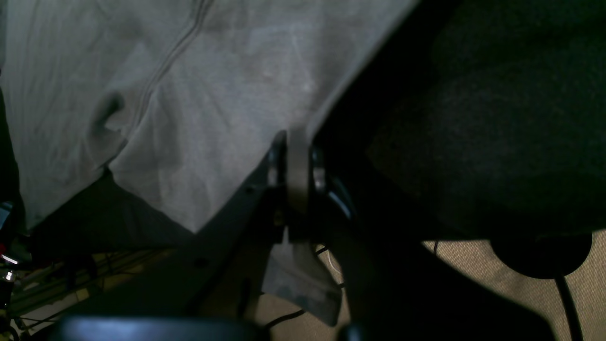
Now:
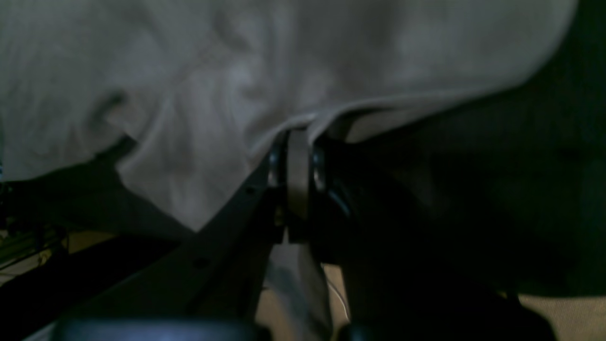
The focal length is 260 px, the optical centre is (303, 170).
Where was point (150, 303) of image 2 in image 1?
on the gripper
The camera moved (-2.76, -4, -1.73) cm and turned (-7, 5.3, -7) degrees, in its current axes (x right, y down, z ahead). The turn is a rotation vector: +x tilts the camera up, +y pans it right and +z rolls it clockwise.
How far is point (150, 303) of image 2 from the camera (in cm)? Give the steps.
Same point in image 1: it moves with the camera, so can't triangulate
Depth by eye ~ 4.8 cm
